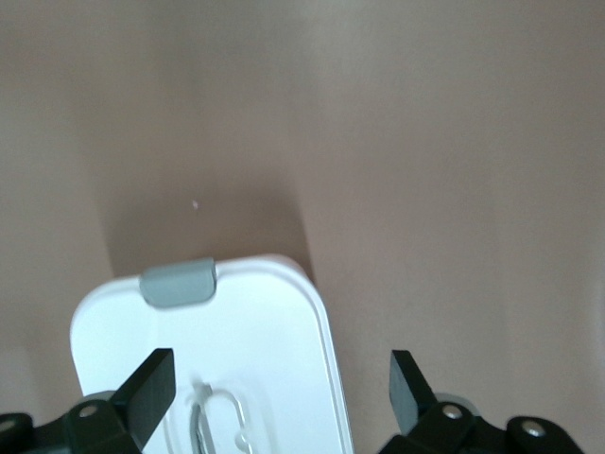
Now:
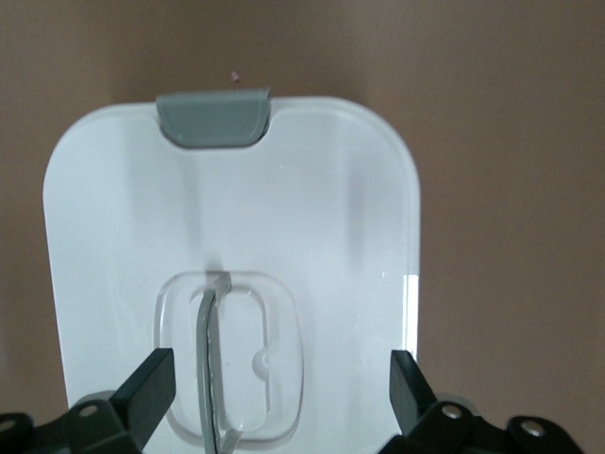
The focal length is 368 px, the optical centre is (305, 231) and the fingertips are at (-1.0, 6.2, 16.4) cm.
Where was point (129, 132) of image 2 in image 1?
[123, 303]
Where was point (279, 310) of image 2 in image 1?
[247, 403]
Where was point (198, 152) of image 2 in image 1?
[172, 311]
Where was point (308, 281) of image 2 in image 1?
[263, 382]
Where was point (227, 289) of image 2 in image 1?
[209, 395]
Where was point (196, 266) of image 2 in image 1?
[184, 382]
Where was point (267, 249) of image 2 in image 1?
[232, 365]
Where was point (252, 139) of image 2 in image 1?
[207, 296]
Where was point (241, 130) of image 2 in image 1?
[198, 293]
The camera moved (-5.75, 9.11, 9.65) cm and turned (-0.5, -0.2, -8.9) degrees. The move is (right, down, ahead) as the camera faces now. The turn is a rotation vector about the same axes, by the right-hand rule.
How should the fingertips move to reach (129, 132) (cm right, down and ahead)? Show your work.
In image 1: (123, 303)
Lens distortion: small
Without the rotation = (123, 303) rotated by (0.5, 0.2, 8.9) degrees = (116, 271)
Parallax in y = 271 − 132 = 139 px
Pixels from centre = 271 − 231 = 40 px
Depth = (focal length × move down − pixels from centre × move ahead) / parallax = (368 × 9.11 − 40 × 9.65) / 139 = (3352.48 − 386) / 139 = 2966.48 / 139 = 21.3 cm
Right of the camera = (x − centre x) × depth / focal length = (129 − 305) × 21.3 / 368 = -10.2 cm
Down from the camera = (y − centre y) × depth / focal length = (132 − 231) × 21.3 / 368 = -5.7 cm
Offset = (right, down, depth) − fingertips = (-10.2, -5.7, 21.3) − (-1.0, 6.2, 16.4) = (-9.2, -11.9, 4.9) cm
Between the fingers? no
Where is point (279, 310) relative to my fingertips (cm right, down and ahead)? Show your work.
In image 1: (247, 403)
Lens distortion: small
Without the rotation = (247, 403) rotated by (0.5, 0.2, 8.9) degrees = (223, 388)
Parallax in y = 388 − 310 = 78 px
Pixels from centre = 388 − 231 = 157 px
Depth = (focal length × move down − pixels from centre × move ahead) / parallax = (368 × 9.11 − 157 × 9.65) / 78 = (3352.48 − 1515.05) / 78 = 1837.43 / 78 = 23.6 cm
Right of the camera = (x − centre x) × depth / focal length = (279 − 305) × 23.6 / 368 = -1.7 cm
Down from the camera = (y − centre y) × depth / focal length = (310 − 231) × 23.6 / 368 = 5.1 cm
Offset = (right, down, depth) − fingertips = (-1.7, 5.1, 23.6) − (-1.0, 6.2, 16.4) = (-0.7, -1.1, 7.2) cm
Between the fingers? no
